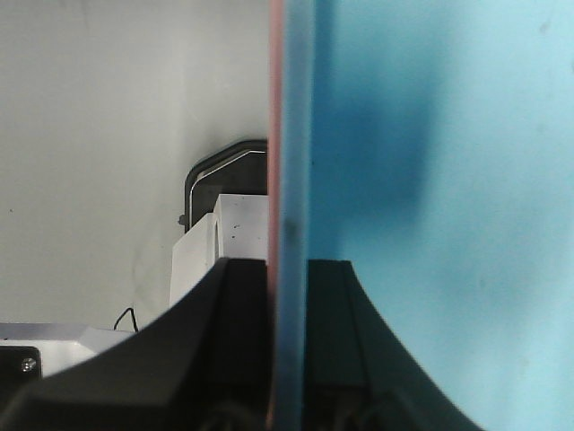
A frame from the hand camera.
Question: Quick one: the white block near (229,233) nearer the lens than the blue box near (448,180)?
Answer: no

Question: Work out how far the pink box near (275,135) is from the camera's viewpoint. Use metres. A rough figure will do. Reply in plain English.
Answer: The pink box near (275,135) is at a depth of 0.10 metres.

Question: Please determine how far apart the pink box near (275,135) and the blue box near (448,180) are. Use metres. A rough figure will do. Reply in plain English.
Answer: As the crow flies, the pink box near (275,135) to the blue box near (448,180) is 0.10 metres.

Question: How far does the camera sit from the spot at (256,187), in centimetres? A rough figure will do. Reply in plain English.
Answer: From the viewpoint of this photo, the spot at (256,187) is 109 centimetres away.

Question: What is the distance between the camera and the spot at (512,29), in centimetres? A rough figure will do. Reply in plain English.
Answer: The distance between the lens and the spot at (512,29) is 16 centimetres.

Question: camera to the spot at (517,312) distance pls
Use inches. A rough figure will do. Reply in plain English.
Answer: The spot at (517,312) sits 7 inches from the camera.

